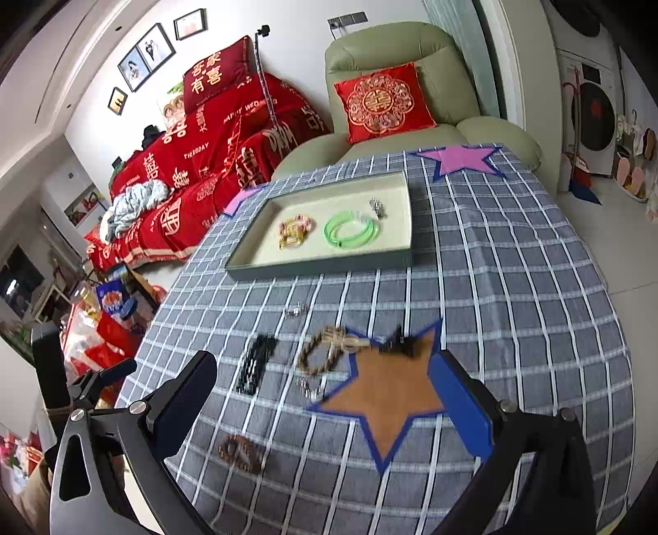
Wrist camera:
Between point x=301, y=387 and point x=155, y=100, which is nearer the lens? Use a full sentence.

For point x=155, y=100 versus point x=301, y=387, closer to the camera is point x=301, y=387.

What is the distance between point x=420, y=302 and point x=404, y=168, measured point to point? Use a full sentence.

Point x=404, y=168 lies at a distance from point x=420, y=302 of about 344 mm.

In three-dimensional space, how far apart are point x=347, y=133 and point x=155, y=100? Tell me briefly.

Straight-line distance, point x=347, y=133 to point x=155, y=100: 1940 mm.

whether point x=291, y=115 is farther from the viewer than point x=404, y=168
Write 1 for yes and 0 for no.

1

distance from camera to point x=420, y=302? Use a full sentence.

From the viewpoint of this photo, point x=420, y=302 is 266 mm away.

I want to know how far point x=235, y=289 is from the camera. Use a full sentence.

Relative to the camera, point x=235, y=289 sits at a depth of 402 mm.

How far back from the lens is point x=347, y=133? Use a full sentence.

The image puts point x=347, y=133 at a depth of 1097 mm.

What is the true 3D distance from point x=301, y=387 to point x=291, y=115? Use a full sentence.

The 3D distance between point x=301, y=387 and point x=291, y=115 comes to 1527 mm.

